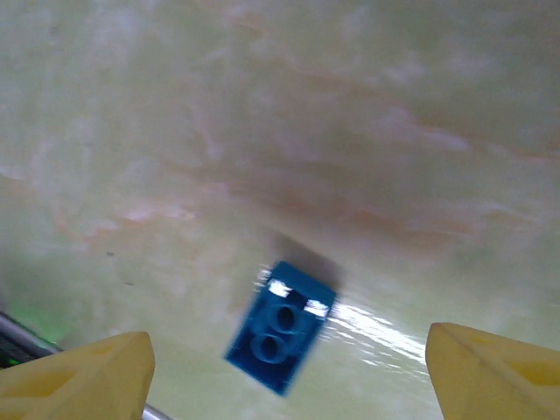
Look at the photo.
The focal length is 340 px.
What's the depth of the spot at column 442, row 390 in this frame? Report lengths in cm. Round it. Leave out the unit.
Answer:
9
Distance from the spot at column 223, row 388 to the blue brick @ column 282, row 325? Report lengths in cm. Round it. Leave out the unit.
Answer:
7
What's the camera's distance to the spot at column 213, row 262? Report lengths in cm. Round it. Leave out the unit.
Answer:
17
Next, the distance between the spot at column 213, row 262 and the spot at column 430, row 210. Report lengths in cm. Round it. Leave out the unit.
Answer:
11
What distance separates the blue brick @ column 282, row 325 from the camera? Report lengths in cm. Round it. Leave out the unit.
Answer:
15
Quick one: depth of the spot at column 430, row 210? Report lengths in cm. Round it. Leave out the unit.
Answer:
14
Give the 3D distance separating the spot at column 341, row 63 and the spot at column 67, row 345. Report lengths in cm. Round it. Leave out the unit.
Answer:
22
